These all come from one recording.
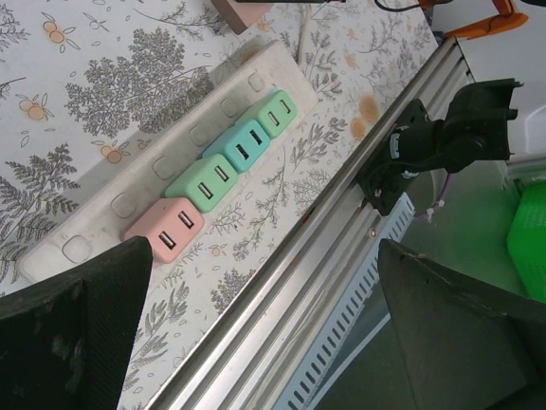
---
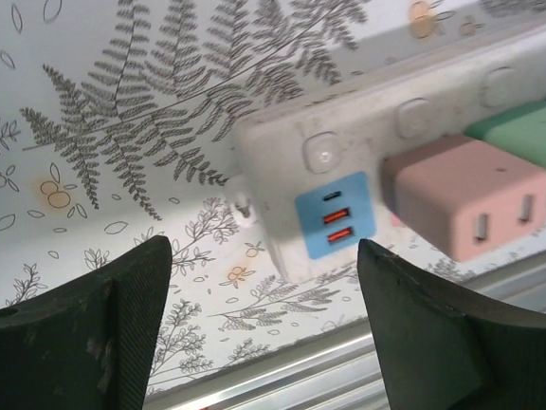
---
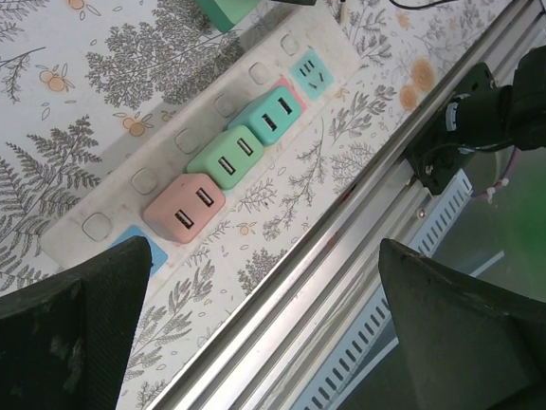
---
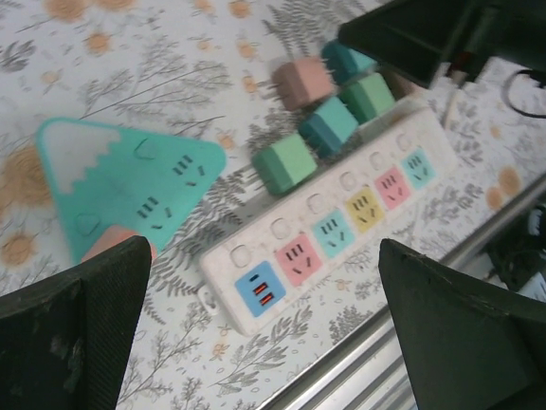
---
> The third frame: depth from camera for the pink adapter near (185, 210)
Somewhere near 8.4in.
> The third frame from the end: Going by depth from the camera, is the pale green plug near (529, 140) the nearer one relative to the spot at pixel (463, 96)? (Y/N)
Y
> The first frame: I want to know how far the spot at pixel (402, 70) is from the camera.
Around 21.8in.
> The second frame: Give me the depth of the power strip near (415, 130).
That's 6.2in.
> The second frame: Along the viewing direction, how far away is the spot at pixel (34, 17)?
Its depth is about 5.1in.
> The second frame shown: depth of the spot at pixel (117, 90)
The camera is 5.8in from the spot at pixel (117, 90).
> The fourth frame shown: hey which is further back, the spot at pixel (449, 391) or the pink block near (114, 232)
The pink block near (114, 232), by depth.
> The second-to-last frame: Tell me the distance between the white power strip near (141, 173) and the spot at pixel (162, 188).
Approximately 0.7in.
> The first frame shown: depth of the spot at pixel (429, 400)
It's roughly 4.1in from the lens.
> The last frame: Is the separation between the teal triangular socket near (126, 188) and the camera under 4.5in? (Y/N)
N
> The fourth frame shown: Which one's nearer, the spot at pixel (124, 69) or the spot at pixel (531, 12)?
I'd say the spot at pixel (531, 12).
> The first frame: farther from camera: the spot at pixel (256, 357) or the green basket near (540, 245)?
The green basket near (540, 245) lies farther out.
